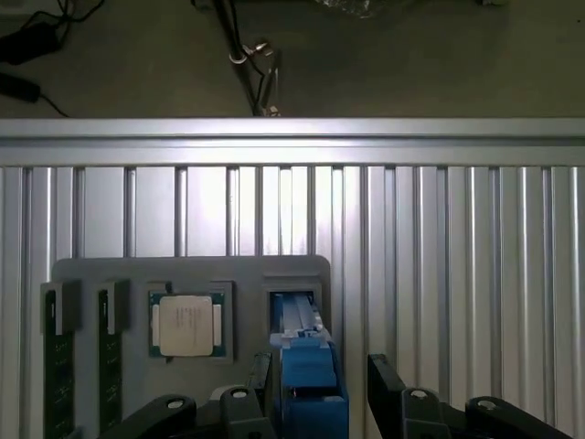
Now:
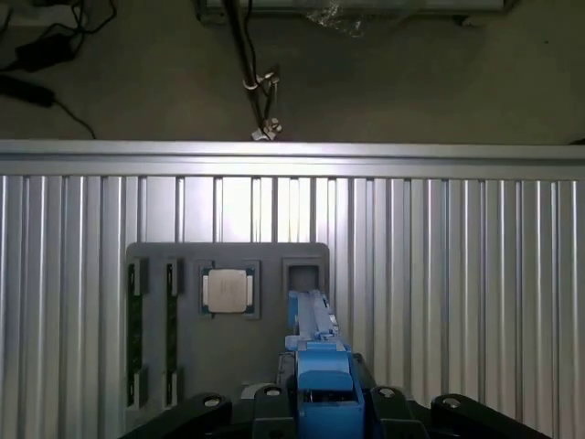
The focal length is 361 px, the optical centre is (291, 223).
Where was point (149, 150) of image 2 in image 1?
[87, 131]
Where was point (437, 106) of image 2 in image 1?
[455, 94]
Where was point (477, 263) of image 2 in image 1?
[541, 282]
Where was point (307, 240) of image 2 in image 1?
[304, 251]
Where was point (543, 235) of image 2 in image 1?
out of view
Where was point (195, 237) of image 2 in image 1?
[150, 249]
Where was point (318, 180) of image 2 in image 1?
[318, 169]
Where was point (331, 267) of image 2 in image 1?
[335, 289]
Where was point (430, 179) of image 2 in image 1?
[473, 166]
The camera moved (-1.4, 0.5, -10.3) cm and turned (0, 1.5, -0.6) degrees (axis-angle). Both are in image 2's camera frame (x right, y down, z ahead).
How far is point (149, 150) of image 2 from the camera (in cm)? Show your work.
In image 1: (87, 131)
Lens distortion: small
Corrected for the turn = (87, 131) rotated by (0, -1.5, 0.6) degrees = (75, 127)
Disparity in x = 75 − 149 = -74 px
Pixels from centre = 75 − 291 = -216 px
Depth = (focal length × move right − pixels from centre × move ahead) / disparity = (361 × (-1.4) − (-216) × (-10.3)) / (-74) = (-505.4 − 2224.8) / (-74) = -2730.2 / (-74) = 36.9 cm
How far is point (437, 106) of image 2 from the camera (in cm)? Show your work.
In image 1: (455, 94)
Lens distortion: small
Corrected for the turn = (455, 94) rotated by (0, -1.5, 0.6) degrees = (445, 97)
Disparity in y = 97 − 106 = -9 px, too small to triangulate
Estimated depth ≈ 122.7 cm
